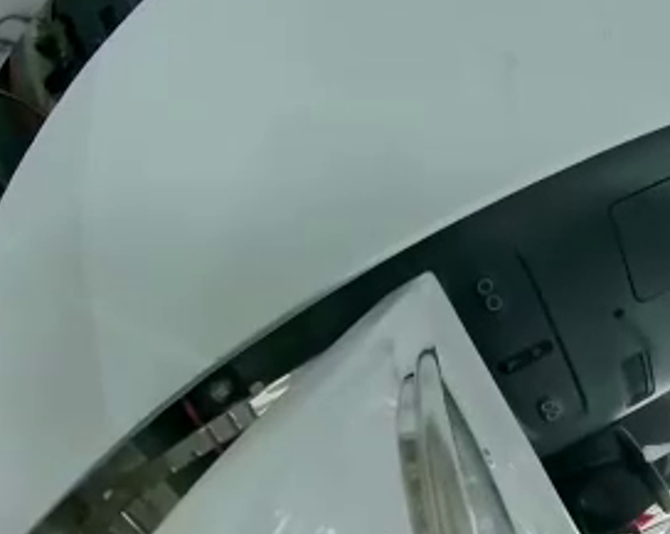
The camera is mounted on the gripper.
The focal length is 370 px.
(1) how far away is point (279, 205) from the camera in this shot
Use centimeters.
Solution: 20.9 cm
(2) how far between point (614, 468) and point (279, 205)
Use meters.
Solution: 0.797 m
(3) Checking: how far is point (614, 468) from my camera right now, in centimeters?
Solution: 53.2 cm
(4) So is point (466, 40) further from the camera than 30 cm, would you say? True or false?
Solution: false
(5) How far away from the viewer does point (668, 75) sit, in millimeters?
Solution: 136 mm
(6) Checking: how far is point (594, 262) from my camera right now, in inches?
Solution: 16.5 in
